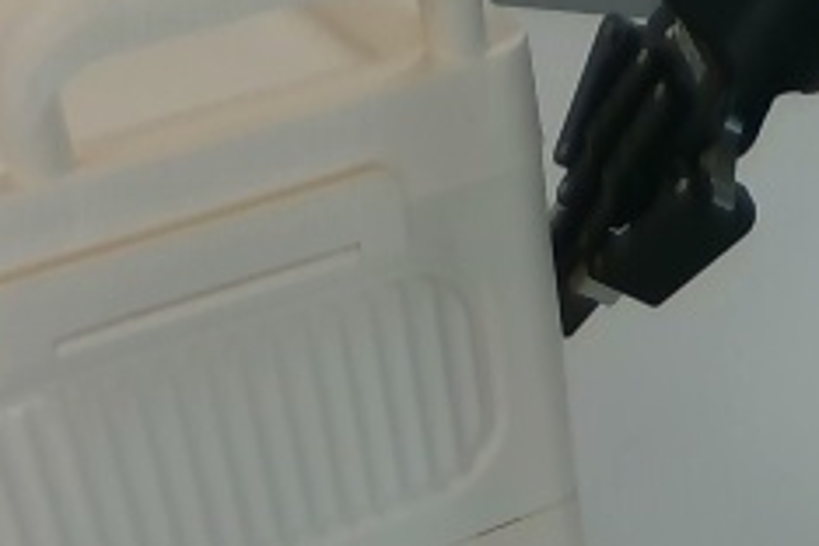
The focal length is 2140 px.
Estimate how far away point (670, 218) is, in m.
0.700
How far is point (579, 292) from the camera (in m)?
0.754
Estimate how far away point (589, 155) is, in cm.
76.2
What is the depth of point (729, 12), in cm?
68.8
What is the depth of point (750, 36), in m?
0.691
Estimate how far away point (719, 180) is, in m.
0.699
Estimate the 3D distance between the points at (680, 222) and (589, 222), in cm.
5.4
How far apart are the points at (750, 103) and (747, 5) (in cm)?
3.3
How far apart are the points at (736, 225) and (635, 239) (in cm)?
3.6
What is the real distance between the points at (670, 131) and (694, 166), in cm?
1.5
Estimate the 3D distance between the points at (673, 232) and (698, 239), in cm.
1.0
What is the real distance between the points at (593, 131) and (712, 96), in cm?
6.6
